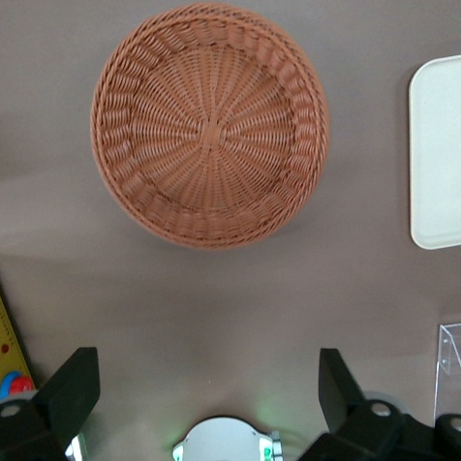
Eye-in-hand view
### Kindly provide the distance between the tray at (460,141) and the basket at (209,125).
349mm

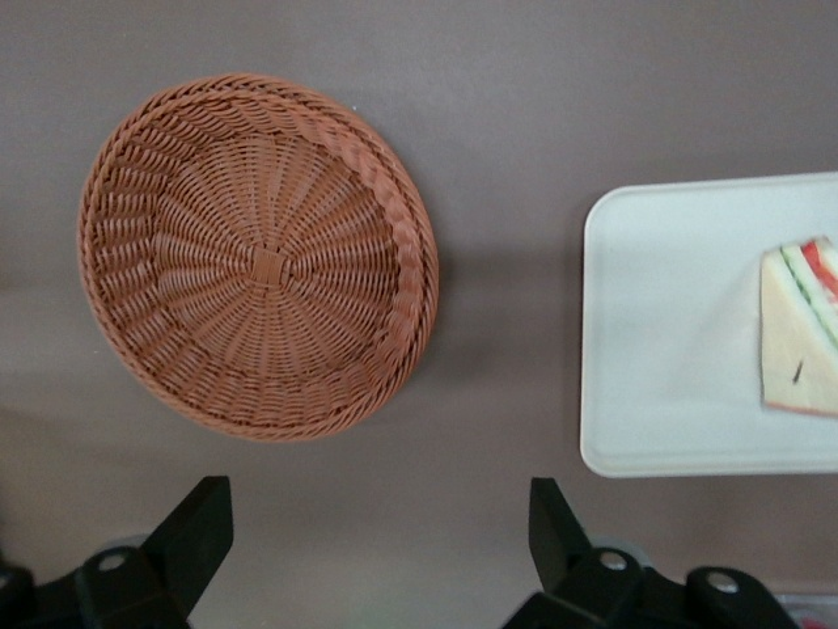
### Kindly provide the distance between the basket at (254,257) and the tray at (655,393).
379mm

